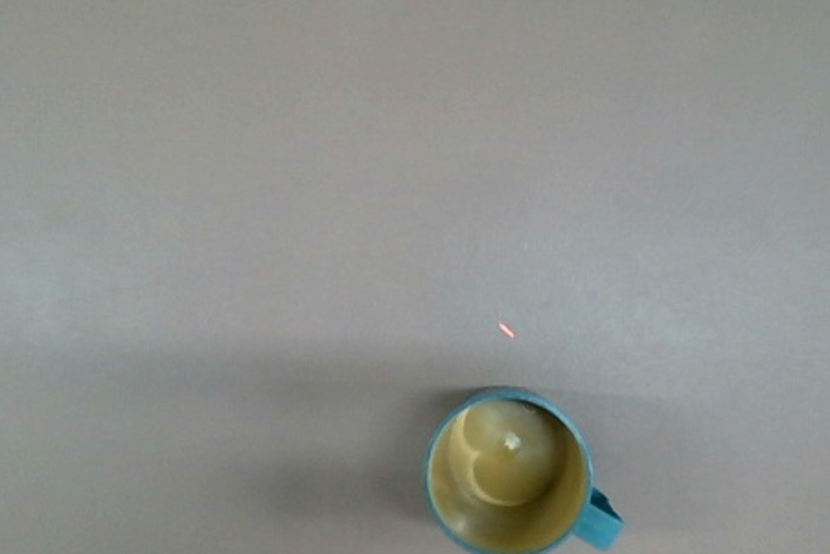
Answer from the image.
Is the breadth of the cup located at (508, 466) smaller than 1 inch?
no
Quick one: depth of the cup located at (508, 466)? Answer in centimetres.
42.9
